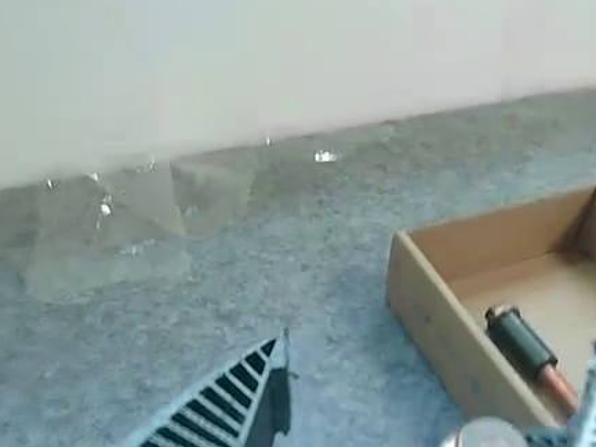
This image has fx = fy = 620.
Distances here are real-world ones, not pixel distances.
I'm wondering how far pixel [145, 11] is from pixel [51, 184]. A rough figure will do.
14 cm
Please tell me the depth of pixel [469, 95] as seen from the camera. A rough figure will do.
57 cm
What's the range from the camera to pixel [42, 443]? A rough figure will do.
30 cm
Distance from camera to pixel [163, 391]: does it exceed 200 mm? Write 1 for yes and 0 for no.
1
